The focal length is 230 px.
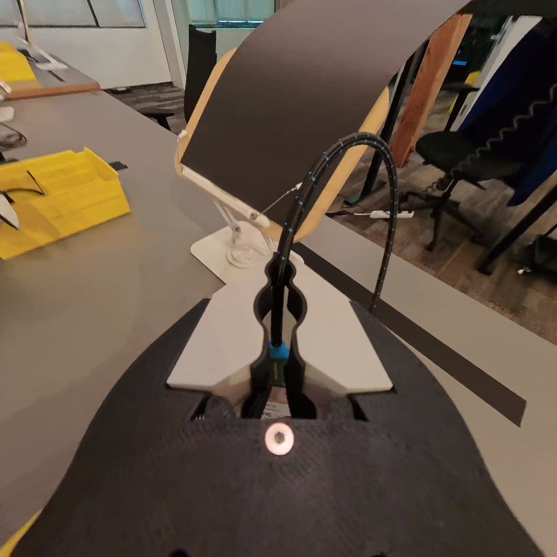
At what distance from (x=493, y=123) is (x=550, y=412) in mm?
1814

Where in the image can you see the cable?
(346, 144)

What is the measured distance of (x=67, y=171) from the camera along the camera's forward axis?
62.4 cm

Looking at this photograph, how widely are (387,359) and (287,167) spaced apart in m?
0.312

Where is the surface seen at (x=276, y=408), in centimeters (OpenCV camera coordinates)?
(-0.2, 14.2, 25.5)

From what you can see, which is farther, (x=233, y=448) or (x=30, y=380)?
(x=30, y=380)

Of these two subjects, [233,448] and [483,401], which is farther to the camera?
[483,401]

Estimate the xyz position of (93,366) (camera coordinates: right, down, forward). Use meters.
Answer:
(-0.280, 0.134, 0.355)

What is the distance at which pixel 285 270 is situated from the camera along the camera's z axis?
4.84 inches

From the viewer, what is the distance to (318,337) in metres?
0.078

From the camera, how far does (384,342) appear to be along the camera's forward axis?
0.077m

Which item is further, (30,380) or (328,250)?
(328,250)

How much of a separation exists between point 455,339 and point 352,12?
0.545 meters

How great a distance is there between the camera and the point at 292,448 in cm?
4.9

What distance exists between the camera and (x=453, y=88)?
1.340m

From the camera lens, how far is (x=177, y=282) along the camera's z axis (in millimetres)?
471

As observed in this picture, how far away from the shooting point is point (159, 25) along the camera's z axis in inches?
153.35

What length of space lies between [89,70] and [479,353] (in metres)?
5.760
